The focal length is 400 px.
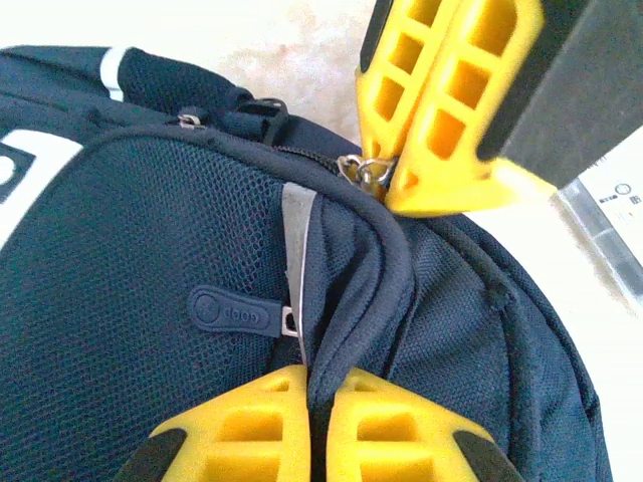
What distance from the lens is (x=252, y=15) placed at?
326 millimetres

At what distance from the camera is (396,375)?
0.096 metres

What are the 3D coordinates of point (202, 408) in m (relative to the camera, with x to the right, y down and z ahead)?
(-0.020, 0.029, 0.070)

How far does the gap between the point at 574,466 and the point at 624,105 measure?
90 mm

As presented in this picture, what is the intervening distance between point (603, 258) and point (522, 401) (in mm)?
169

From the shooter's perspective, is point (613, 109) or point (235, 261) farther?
point (235, 261)

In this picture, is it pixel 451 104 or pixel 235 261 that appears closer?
pixel 451 104

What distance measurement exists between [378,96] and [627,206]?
0.615 feet

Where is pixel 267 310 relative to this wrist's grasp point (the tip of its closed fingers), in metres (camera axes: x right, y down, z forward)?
(-0.013, -0.017, 0.010)

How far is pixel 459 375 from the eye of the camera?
9.6 cm

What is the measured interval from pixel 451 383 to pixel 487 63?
0.235 ft

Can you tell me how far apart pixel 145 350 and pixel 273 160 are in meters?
0.067

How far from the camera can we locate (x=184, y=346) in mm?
112

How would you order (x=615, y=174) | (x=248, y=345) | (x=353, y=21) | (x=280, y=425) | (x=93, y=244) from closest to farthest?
1. (x=280, y=425)
2. (x=248, y=345)
3. (x=93, y=244)
4. (x=615, y=174)
5. (x=353, y=21)

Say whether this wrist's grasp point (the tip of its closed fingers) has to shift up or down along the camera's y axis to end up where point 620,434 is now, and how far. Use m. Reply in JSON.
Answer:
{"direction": "down", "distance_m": 0.056}

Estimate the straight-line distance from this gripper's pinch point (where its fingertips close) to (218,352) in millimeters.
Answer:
32

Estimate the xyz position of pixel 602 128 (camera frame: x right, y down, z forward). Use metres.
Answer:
(0.060, -0.024, 0.082)

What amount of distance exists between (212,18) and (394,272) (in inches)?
12.92

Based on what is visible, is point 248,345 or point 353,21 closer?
point 248,345

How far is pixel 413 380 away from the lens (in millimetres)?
95

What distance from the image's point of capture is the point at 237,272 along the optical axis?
0.365ft

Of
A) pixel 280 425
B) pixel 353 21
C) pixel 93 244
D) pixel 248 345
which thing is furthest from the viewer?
pixel 353 21

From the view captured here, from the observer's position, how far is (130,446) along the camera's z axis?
11.0cm

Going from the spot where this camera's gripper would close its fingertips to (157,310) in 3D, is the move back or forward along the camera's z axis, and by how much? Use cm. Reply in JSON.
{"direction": "forward", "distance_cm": 2.5}

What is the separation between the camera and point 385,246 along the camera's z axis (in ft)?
0.300

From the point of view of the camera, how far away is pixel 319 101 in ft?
0.932

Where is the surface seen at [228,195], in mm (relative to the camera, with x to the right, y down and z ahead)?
(-25, -14, 115)
